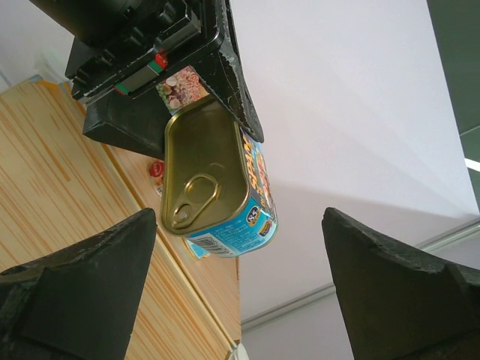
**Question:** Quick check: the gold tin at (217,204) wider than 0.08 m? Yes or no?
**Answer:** No.

